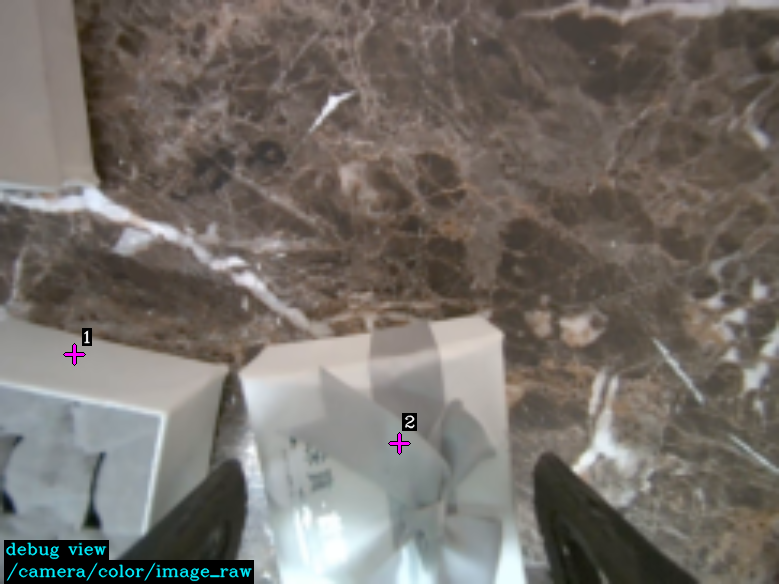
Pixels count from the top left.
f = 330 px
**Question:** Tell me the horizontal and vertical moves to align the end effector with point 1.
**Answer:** Left by 9.5 cm, then up by 2.8 cm.

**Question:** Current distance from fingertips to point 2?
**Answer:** 1.6 cm.

